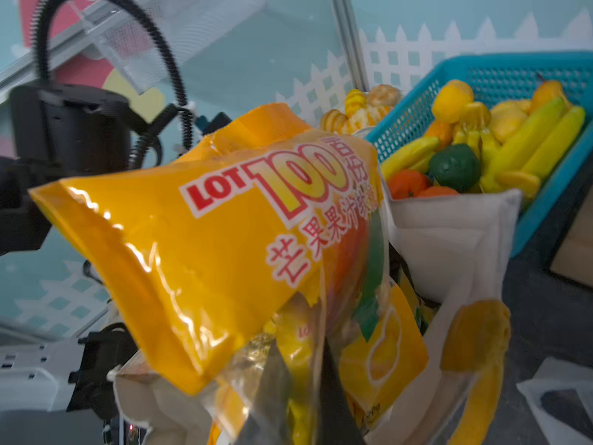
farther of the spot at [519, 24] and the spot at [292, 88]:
the spot at [292, 88]
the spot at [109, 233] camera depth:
6.6 cm
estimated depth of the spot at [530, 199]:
26.0 cm
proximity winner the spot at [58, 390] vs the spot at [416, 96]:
the spot at [58, 390]
